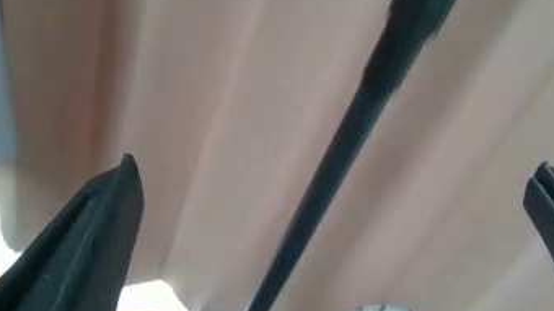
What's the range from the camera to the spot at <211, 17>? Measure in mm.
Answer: 576 mm
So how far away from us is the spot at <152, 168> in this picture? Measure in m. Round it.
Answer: 0.73 m
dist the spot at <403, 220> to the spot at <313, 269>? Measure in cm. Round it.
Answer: 18 cm
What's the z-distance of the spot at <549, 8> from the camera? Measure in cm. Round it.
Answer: 53 cm
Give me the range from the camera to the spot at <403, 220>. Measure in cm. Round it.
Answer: 73 cm
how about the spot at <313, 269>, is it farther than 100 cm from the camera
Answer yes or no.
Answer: no
